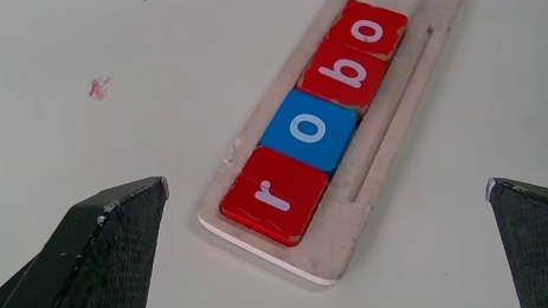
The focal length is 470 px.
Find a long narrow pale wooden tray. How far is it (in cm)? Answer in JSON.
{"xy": [430, 2], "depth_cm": 24.0}
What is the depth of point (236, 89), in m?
0.210
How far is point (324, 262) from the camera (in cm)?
16.8
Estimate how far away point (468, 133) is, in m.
0.206
